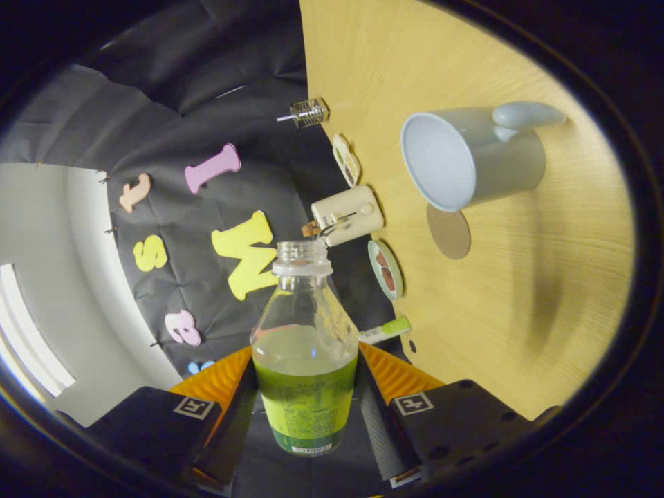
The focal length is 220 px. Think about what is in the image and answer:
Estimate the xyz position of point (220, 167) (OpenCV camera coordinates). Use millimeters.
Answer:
(-477, -419, 825)

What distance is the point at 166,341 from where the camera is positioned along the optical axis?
35.56 inches

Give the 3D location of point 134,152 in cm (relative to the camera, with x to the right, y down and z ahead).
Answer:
(-108.6, -65.1, 74.8)

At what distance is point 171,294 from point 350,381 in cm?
111.3

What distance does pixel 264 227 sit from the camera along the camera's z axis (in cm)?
86.6

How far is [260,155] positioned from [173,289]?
0.826 m

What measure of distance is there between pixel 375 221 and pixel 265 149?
620 millimetres

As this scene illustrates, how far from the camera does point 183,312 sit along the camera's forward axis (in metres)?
0.877

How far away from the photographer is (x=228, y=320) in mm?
902

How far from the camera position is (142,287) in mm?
848

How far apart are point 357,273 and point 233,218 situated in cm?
57.7

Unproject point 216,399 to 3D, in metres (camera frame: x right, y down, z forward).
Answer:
(-0.049, 0.078, 0.066)

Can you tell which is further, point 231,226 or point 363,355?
point 231,226

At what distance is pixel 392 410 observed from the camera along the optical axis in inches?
2.48

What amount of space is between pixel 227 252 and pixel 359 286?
577 millimetres

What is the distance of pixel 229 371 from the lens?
93 mm

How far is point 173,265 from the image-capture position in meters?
0.847

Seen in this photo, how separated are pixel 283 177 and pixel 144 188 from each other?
748 millimetres

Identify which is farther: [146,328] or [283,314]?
[146,328]

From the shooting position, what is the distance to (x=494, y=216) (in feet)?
0.672

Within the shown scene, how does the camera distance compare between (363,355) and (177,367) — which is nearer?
(363,355)
